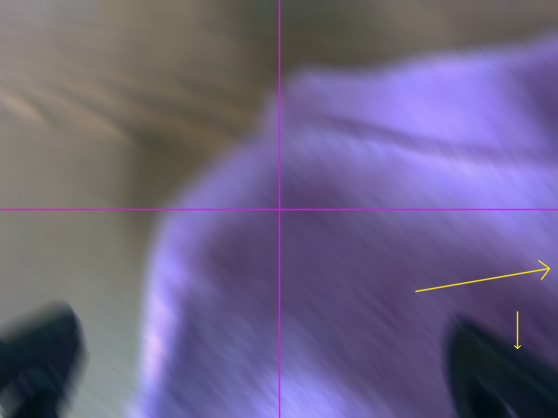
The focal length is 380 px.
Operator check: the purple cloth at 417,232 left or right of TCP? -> Right.
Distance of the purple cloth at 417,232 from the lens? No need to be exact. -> 5 inches.
